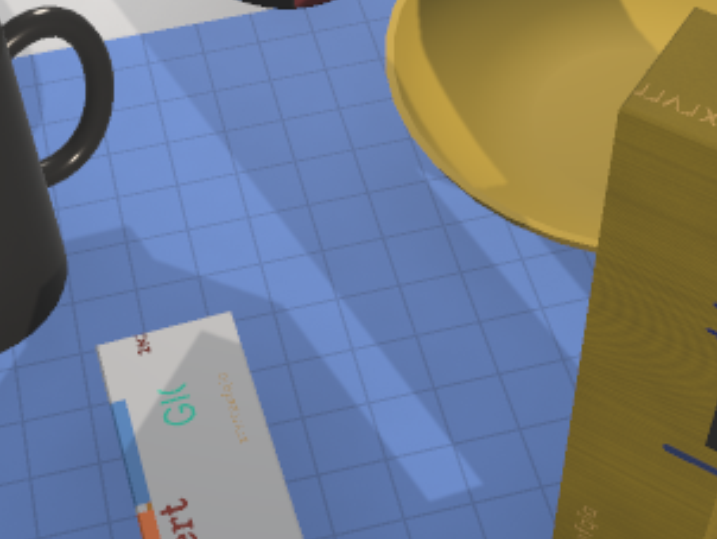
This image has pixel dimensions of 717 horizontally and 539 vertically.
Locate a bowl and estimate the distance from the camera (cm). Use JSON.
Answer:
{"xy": [587, 22], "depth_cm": 59.5}

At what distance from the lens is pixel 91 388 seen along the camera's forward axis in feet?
1.637

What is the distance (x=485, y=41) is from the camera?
22.84 inches

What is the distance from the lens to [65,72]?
1.946ft

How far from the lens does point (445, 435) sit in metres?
0.484
